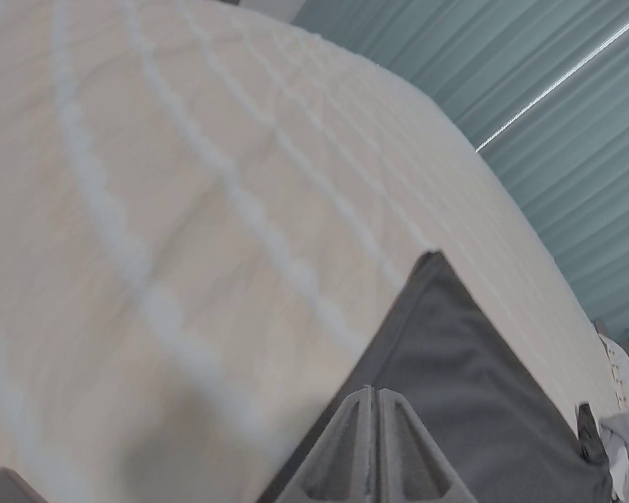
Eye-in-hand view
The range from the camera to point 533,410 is 20.1 centimeters.
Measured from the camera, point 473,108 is 120.5 centimeters away.
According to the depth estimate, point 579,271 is 106.1 centimeters from the camera.
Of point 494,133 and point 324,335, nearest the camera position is point 324,335.
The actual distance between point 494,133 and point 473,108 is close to 18.9 centimeters.
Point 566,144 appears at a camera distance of 93.1 centimeters.
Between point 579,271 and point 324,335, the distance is 176.2 centimeters.
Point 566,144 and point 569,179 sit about 19.1 centimeters from each other.
